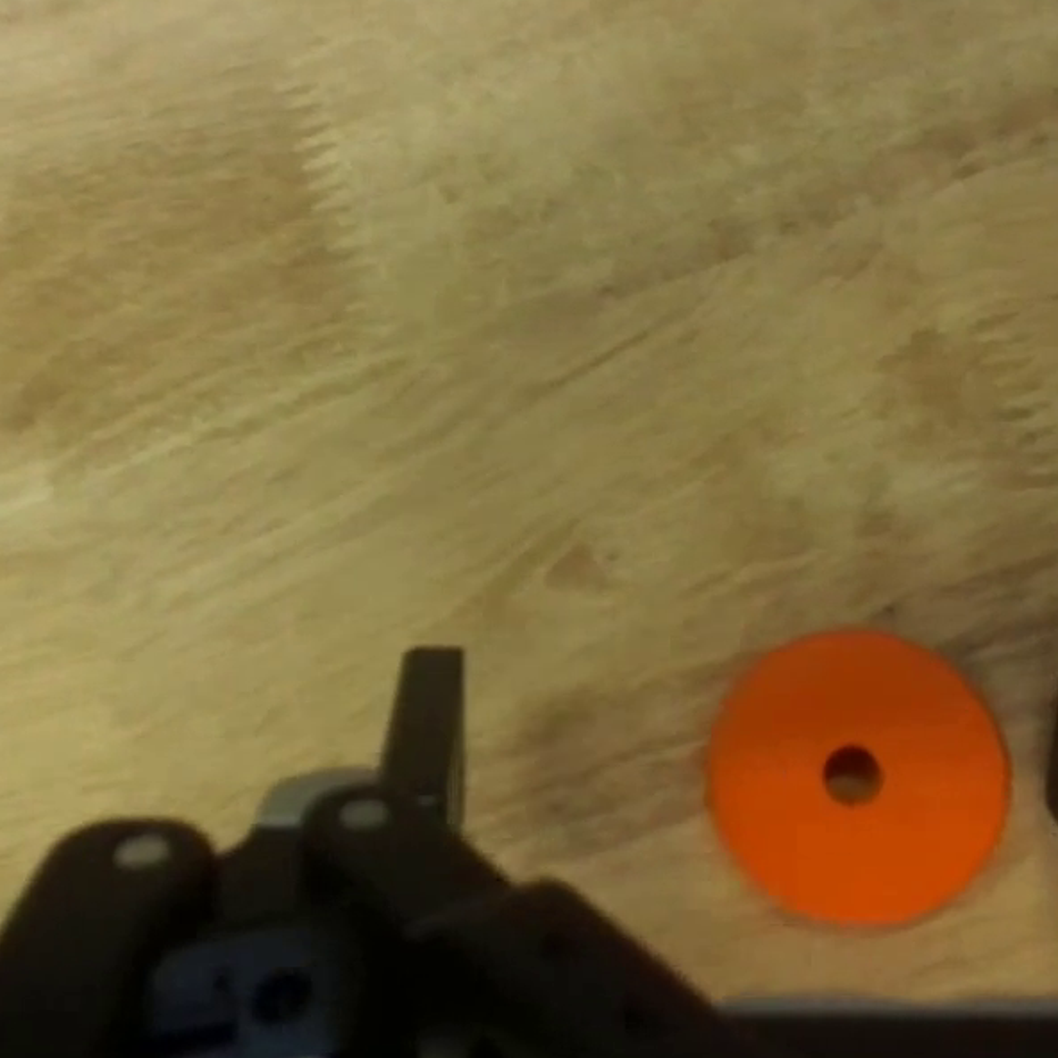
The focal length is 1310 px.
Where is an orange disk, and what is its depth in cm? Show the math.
Location: (856, 742)
Endpoints: (708, 778), (1008, 778)
Apparent size = 1008 − 708 = 300 px
True size ≈ 3.6 cm
Depth = focal length × true size / apparent size = 1310 × 3.6 / 300 = 15.7 cm
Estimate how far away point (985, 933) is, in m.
0.169
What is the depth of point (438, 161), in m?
0.188
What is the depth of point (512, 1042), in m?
0.086
